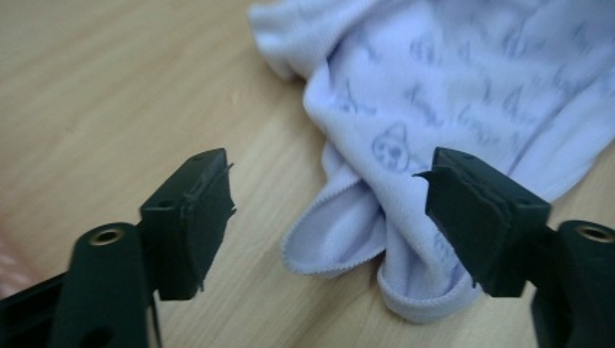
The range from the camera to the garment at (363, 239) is seventeen centimetres.
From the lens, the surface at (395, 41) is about twenty centimetres away.
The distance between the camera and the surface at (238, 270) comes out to sixteen centimetres.
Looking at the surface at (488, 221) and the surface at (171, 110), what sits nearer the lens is the surface at (488, 221).
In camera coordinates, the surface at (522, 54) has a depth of twenty-two centimetres.
